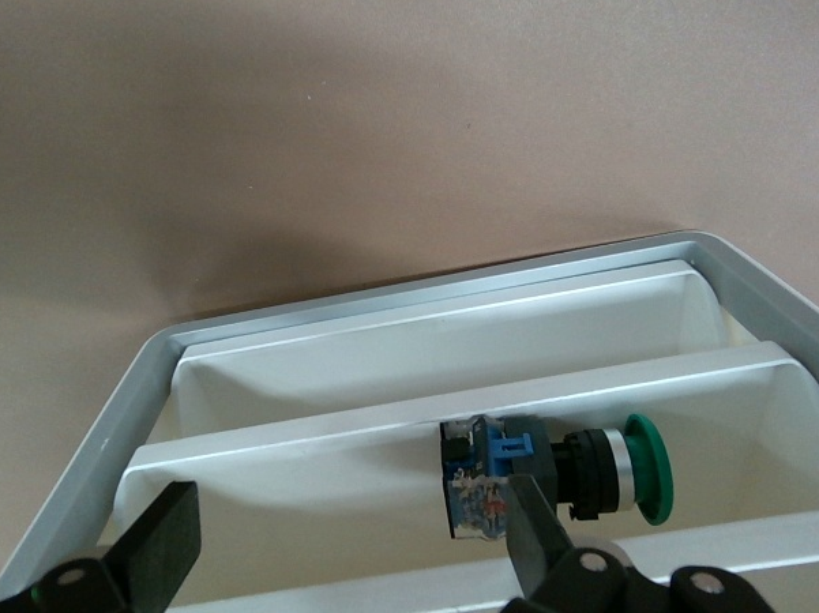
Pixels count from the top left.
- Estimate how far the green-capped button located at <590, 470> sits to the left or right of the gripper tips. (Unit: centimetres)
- Right 7.8 centimeters.
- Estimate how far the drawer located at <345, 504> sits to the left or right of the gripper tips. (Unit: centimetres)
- Left 0.7 centimeters.
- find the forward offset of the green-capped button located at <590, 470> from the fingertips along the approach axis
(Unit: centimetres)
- 1.2 centimeters.
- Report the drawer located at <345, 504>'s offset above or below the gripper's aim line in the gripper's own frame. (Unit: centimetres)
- Down 2.7 centimeters.
